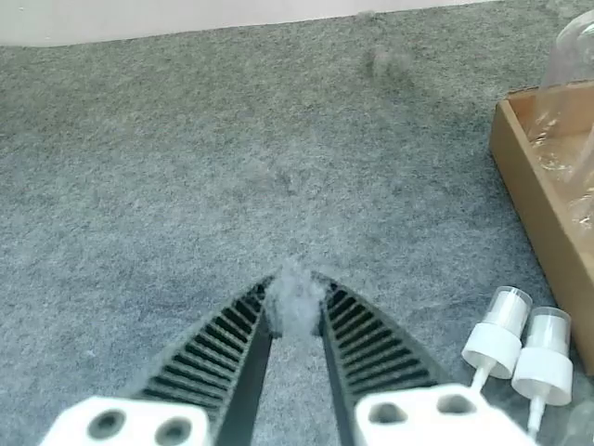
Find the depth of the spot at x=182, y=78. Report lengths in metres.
0.380 m.
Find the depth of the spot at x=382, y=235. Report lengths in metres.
0.258 m.
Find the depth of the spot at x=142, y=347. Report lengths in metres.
0.247 m.
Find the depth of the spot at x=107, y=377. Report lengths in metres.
0.241 m.
